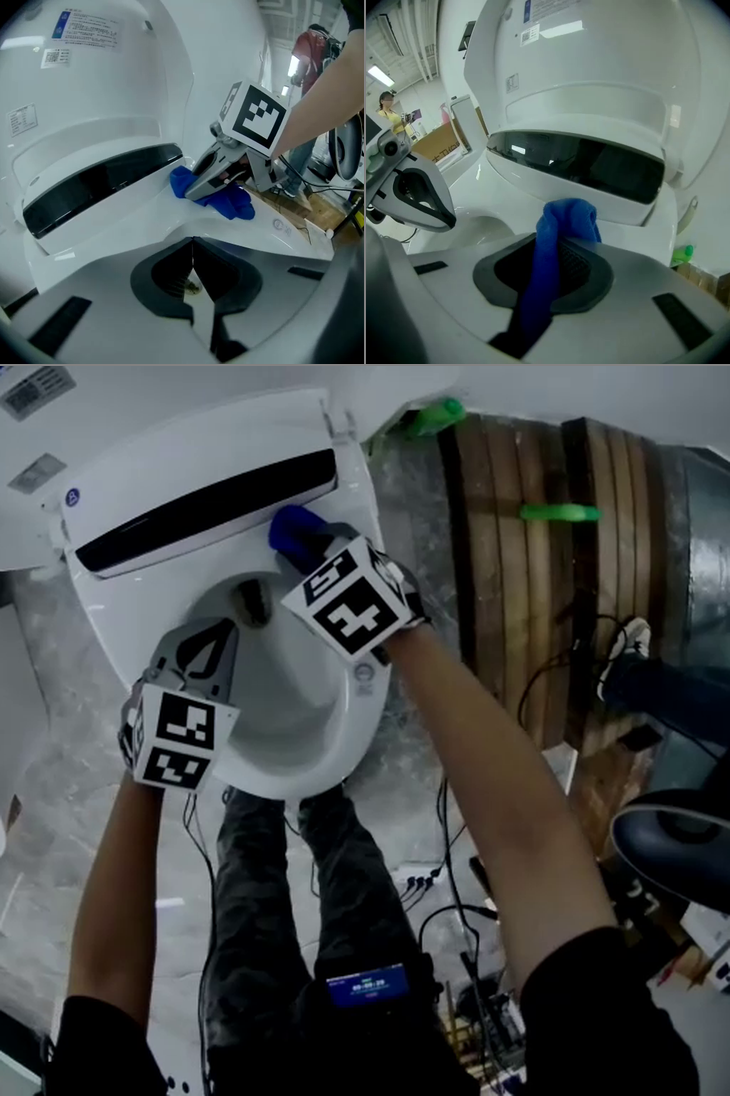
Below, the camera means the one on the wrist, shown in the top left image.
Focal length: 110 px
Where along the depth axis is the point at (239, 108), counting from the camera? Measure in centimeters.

About 8 cm.

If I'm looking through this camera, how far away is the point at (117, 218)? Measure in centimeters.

About 14 cm.

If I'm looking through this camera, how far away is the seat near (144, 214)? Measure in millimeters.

About 161 mm.

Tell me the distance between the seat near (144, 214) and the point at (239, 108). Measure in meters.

About 0.18 m.

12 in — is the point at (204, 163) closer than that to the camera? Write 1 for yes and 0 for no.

1

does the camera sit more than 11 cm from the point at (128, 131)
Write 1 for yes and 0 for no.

1

